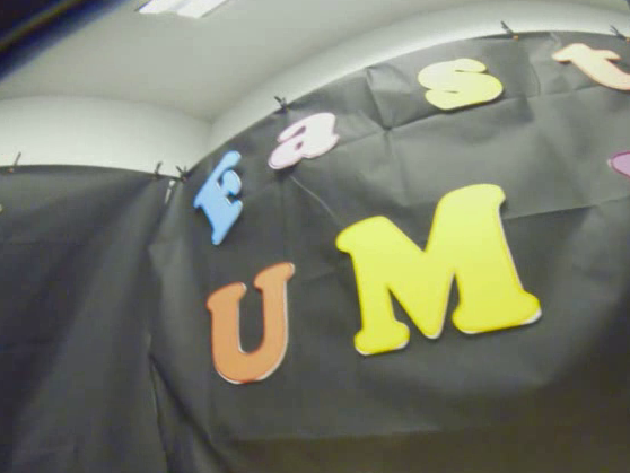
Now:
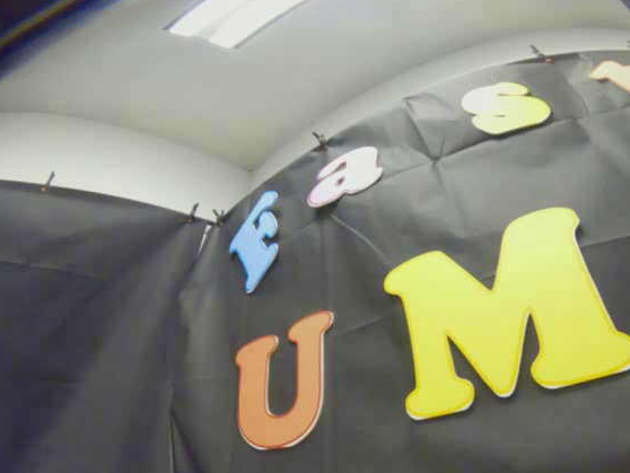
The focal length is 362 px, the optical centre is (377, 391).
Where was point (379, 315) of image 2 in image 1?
[334, 267]
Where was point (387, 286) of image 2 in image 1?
[339, 244]
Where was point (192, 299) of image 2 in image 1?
[162, 252]
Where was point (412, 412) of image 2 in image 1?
[360, 348]
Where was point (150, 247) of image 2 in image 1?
[118, 207]
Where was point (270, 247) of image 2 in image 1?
[234, 204]
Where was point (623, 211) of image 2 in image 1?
[549, 189]
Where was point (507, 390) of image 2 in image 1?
[434, 333]
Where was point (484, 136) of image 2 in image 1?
[435, 110]
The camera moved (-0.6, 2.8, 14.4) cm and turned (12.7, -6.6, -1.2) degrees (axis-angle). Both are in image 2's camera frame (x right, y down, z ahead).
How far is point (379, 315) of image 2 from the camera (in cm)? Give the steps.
Same point in image 1: (334, 267)
Lens distortion: too large to triangulate
Depth ≈ 63.7 cm
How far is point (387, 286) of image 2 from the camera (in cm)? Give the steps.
Same point in image 1: (339, 244)
Lens distortion: too large to triangulate
Depth ≈ 63.5 cm
